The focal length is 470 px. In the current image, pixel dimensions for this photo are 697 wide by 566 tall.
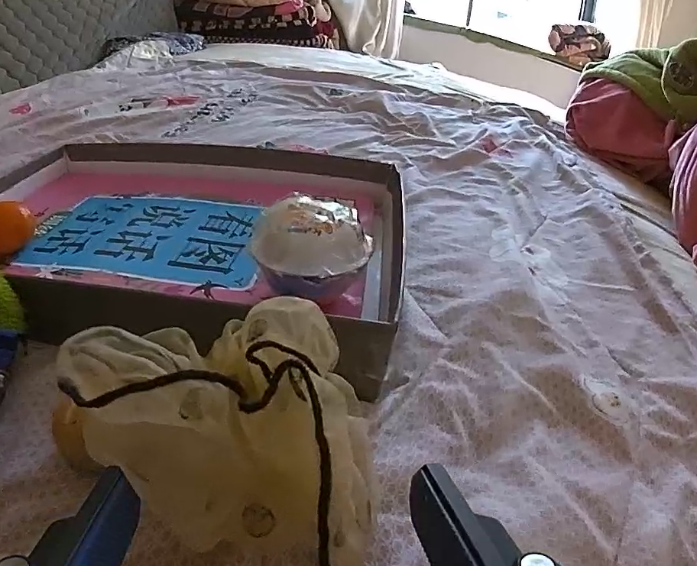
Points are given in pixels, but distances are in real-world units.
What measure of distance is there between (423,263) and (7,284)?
238 mm

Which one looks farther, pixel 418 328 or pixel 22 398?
pixel 418 328

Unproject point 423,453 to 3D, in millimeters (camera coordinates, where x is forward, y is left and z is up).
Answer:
(167, -30, -63)

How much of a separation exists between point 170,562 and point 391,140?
529 millimetres

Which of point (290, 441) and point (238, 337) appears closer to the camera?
point (290, 441)

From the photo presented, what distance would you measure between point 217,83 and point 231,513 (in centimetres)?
76.6

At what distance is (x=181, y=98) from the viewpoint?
0.623 metres

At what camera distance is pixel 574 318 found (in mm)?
277

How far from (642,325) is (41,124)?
66.4 centimetres

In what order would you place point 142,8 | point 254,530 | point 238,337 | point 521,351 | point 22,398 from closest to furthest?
1. point 254,530
2. point 238,337
3. point 22,398
4. point 521,351
5. point 142,8

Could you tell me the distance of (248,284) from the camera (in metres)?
0.243

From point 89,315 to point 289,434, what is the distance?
0.415 ft

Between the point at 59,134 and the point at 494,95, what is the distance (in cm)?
114.8

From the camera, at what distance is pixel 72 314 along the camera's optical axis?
179 mm

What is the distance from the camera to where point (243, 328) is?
127 mm

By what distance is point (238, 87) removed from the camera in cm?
71.3

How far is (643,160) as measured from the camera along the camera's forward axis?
709mm

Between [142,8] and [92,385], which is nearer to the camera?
[92,385]

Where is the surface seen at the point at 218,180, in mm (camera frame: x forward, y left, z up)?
(373, 105, 87)

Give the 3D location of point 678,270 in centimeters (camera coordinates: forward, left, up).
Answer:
(41.7, -35.9, 2.8)

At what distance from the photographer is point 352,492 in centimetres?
10.4

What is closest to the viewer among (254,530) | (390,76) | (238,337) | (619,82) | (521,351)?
(254,530)

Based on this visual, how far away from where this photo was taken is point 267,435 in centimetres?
9.9
